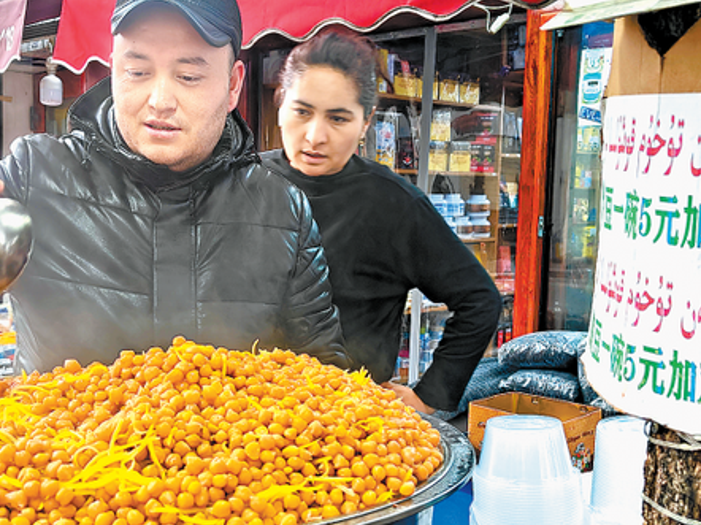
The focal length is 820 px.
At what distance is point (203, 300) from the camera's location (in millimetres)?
2180

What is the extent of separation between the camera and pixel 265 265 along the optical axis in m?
2.25

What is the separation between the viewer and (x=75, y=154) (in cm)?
213

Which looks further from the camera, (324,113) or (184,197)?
(324,113)

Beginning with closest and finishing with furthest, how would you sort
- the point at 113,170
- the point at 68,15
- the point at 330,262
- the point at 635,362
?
the point at 635,362 → the point at 113,170 → the point at 330,262 → the point at 68,15

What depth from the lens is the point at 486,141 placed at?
4.74m

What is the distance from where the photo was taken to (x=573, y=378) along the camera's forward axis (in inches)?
137

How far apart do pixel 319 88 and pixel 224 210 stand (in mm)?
849

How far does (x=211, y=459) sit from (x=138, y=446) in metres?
0.11

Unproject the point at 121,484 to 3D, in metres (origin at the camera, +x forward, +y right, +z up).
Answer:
(1.09, -0.31, -0.30)

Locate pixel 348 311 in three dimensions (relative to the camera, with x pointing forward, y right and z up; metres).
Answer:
(2.81, -0.01, -0.17)

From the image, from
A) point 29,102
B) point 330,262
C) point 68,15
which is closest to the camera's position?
point 330,262

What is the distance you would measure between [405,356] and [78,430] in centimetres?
359

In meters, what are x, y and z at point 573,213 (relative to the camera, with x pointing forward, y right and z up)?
(4.13, 1.08, 0.24)

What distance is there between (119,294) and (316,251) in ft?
1.93

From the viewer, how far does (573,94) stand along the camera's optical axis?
4068mm

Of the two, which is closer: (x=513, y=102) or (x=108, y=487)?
(x=108, y=487)

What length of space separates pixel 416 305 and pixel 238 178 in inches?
97.1

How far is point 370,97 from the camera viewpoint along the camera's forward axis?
3.04 m

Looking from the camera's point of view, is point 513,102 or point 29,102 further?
point 29,102

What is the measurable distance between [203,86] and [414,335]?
2.71 meters

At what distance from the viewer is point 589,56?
3.97m

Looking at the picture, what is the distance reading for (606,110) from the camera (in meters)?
1.13
